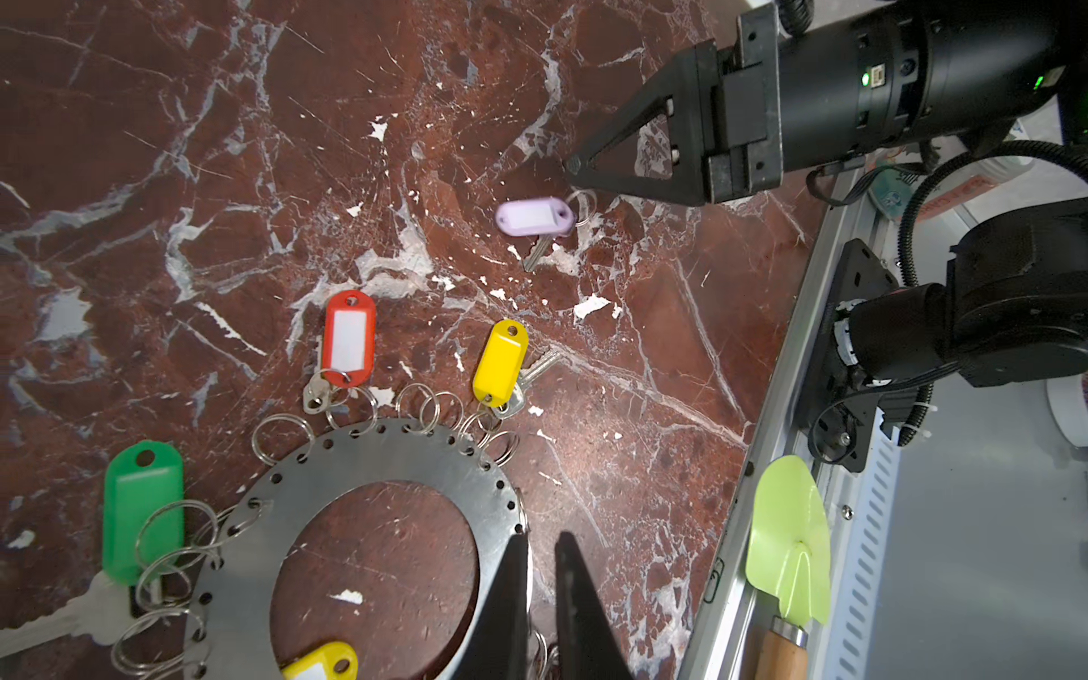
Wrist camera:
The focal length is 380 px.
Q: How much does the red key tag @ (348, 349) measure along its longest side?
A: I'd guess 46 millimetres.
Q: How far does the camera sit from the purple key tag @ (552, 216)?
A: Roughly 242 millimetres.
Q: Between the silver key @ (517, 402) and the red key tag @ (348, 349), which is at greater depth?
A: The silver key is more distant.
